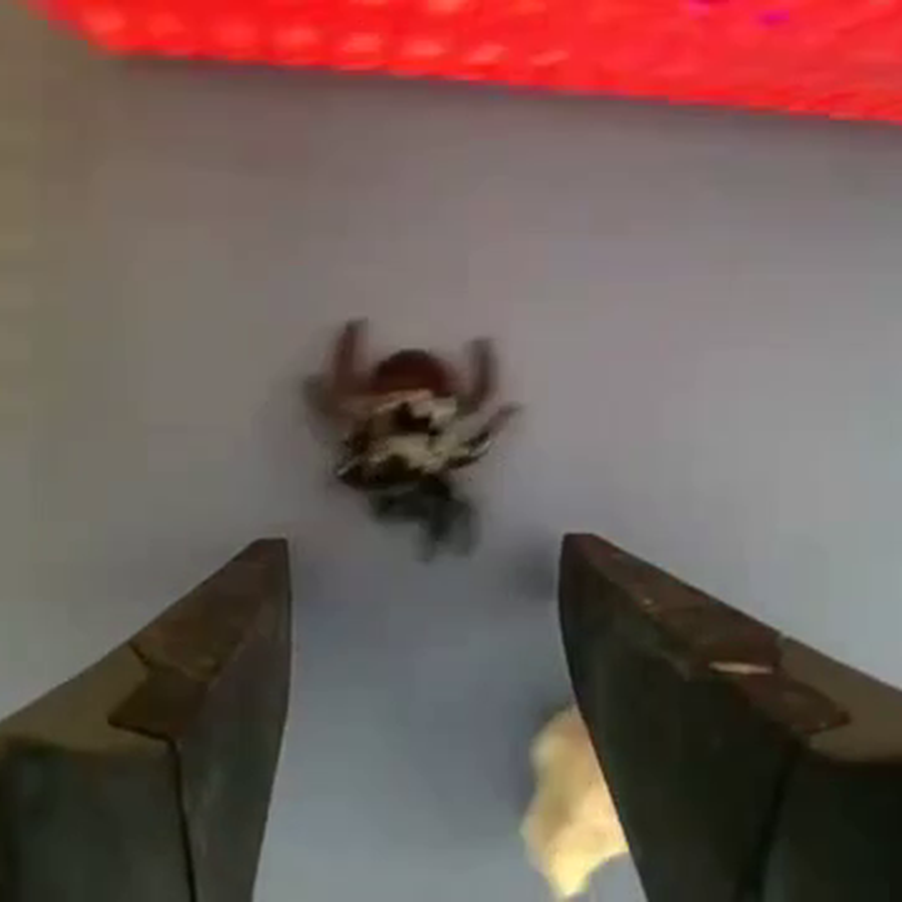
> Vertically, in the gripper's view, how far is the dark spider toy at (407, 449) from the jaws' center line?
Up by 0.7 inches
> Could you estimate how far the dark spider toy at (407, 449) is from the camera?
4.2 inches
